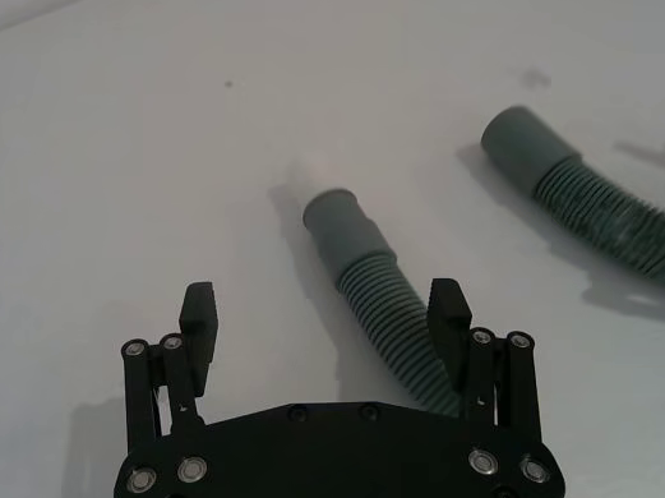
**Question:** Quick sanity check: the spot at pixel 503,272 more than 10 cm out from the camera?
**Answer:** Yes.

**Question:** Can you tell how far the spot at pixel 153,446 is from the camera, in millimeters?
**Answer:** 93 mm.

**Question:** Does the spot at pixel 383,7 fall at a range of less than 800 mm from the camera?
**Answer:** Yes.

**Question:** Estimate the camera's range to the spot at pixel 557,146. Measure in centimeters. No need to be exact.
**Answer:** 21 cm.

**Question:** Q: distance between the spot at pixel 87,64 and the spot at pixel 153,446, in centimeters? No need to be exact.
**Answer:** 24 cm.

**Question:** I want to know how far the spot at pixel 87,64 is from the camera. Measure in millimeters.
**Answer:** 266 mm.

